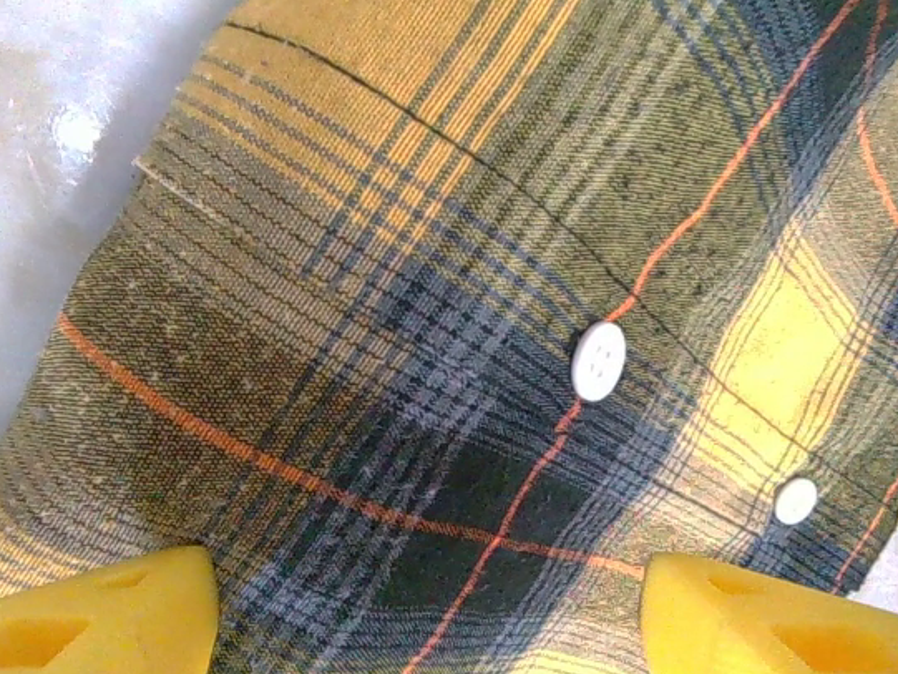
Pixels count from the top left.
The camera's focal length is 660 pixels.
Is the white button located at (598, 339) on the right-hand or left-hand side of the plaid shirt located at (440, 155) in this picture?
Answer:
right
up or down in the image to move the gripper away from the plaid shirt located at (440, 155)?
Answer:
down
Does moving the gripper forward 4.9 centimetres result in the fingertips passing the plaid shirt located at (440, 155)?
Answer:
yes
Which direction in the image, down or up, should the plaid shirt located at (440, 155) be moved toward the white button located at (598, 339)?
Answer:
down
